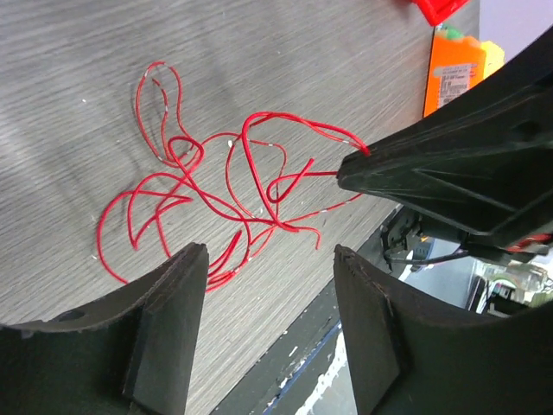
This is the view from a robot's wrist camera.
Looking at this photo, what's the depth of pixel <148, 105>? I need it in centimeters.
19.6 cm from the camera.
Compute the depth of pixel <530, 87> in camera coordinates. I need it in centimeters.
Looks like 12.3 cm.
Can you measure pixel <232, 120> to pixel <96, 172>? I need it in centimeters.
Just about 9.7 cm.
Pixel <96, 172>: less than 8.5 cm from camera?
No.
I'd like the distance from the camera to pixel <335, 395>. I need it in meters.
It's about 0.421 m away.
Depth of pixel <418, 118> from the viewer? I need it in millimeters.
Around 443 mm.
